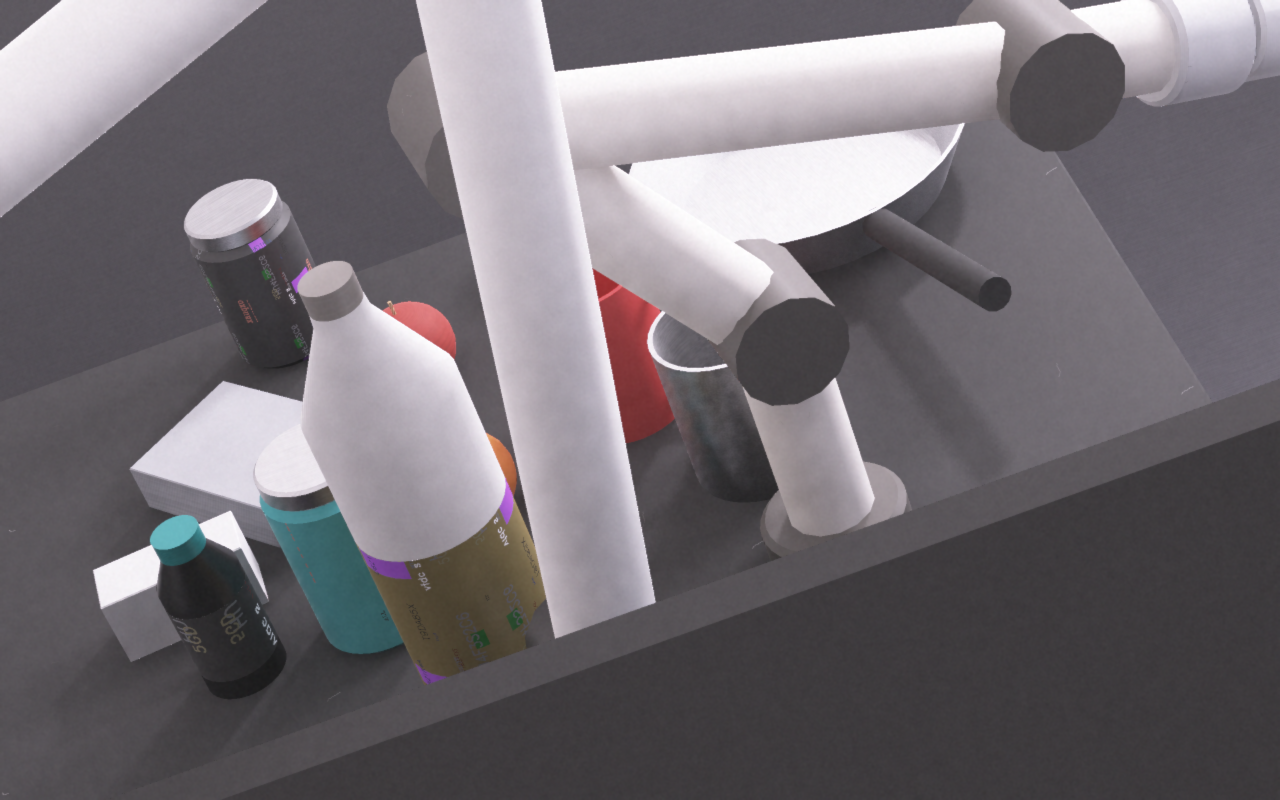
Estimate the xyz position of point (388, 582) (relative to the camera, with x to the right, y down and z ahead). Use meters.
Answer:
(-0.135, 0.098, 1.453)

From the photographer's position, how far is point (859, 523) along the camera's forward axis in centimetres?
153.6

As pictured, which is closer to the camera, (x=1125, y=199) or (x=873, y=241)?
(x=873, y=241)

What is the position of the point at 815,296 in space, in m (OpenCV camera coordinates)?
(0.093, -0.055, 1.437)

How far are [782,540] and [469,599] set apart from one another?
0.650 ft

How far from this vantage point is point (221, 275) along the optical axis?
6.097 ft

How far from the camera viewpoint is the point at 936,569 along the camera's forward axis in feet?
2.92

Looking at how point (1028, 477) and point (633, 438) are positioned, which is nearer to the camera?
point (1028, 477)

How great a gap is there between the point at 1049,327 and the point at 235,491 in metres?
0.53

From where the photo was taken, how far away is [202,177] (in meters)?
4.08

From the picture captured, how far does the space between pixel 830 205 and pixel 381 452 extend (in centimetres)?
56.0

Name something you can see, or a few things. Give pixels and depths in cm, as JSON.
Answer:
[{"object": "jar", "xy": [254, 270], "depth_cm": 185.4}]

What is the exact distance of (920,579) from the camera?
89.0cm

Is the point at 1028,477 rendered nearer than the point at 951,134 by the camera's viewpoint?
Yes

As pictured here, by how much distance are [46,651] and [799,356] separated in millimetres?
575

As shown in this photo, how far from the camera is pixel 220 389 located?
1.85 metres

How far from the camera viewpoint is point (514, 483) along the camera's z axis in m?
1.69

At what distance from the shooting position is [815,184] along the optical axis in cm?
188.1
